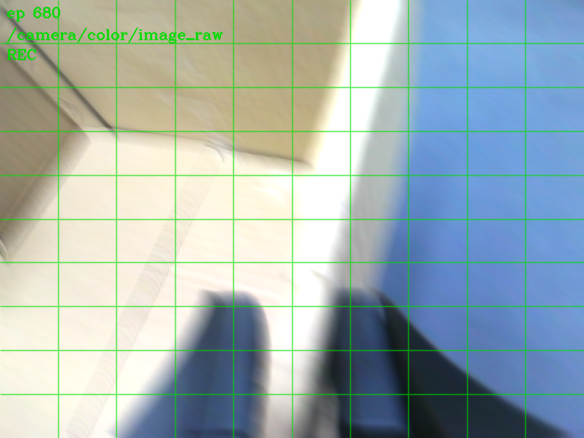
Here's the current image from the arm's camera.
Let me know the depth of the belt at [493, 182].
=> 55.2 cm
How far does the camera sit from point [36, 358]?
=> 31.3 cm
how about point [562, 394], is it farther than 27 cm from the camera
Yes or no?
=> yes
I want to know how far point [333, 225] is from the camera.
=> 9.4 cm
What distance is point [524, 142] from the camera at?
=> 58.1 cm
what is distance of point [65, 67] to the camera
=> 34.1 cm
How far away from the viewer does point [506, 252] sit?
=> 49.9 cm
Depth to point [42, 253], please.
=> 36.0 cm
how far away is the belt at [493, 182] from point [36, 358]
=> 50.1 cm
